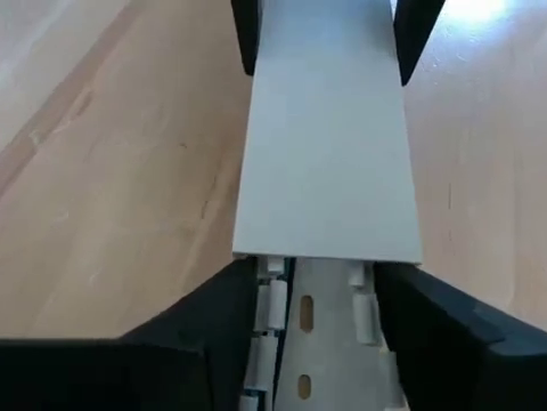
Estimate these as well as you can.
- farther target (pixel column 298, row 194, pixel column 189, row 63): pixel column 189, row 63
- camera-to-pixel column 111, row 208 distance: 160 millimeters
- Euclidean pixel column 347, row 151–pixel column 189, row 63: 130 millimeters
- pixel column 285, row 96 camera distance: 121 millimeters
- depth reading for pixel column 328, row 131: 115 millimeters
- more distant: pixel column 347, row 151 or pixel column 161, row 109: pixel column 161, row 109
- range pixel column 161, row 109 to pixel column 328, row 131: 107 millimeters
